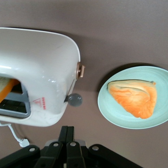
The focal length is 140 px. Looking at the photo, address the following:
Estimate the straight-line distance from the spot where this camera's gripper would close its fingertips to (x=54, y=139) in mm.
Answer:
410

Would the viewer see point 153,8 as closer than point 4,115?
No

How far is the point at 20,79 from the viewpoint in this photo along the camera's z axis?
0.576 feet

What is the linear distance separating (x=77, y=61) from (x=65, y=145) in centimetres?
19.3

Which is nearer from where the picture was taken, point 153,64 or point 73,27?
point 73,27

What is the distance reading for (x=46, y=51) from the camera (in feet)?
0.669

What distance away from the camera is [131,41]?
29.0 cm

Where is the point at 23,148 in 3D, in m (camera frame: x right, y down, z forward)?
(-0.046, 0.050, 0.100)

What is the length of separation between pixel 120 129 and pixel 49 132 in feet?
0.835

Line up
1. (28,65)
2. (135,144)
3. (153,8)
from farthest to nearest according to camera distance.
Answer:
(135,144)
(153,8)
(28,65)

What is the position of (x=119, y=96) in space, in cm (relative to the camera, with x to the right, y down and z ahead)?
(8.2, 2.8, 32.1)

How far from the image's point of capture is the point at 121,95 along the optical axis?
319 millimetres

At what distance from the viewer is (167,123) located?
399 mm

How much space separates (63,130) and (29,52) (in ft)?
0.402

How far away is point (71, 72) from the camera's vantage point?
0.774 feet

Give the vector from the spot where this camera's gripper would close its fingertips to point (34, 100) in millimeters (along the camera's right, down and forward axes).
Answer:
(-54, -30, 39)

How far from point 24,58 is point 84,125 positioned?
0.333m

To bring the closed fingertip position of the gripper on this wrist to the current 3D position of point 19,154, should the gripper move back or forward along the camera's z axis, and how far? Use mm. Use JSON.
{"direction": "back", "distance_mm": 61}

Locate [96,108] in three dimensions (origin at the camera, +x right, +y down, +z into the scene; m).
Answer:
(0.036, 0.072, 0.403)

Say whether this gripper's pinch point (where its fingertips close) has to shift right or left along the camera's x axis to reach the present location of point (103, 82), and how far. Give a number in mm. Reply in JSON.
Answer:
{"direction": "right", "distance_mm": 66}

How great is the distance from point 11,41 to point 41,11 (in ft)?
0.352

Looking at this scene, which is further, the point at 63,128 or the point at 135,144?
the point at 135,144

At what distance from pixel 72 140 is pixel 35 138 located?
0.478 metres

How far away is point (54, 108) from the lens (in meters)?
0.199

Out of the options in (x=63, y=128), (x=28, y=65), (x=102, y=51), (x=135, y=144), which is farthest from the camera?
(x=135, y=144)

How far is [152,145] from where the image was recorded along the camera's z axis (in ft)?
1.516

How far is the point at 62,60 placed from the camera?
0.210 metres
